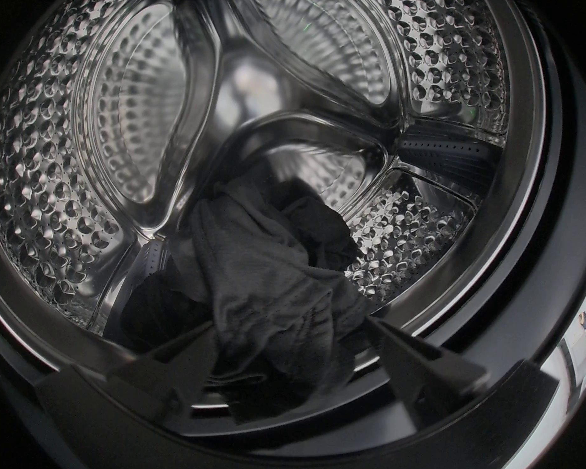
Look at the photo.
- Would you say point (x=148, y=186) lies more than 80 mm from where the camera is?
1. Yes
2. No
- 1
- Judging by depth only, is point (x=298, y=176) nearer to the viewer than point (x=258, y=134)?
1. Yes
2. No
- 2
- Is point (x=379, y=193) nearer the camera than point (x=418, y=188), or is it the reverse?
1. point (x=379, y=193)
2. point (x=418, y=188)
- 2
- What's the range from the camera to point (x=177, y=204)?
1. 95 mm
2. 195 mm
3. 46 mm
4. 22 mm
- 2
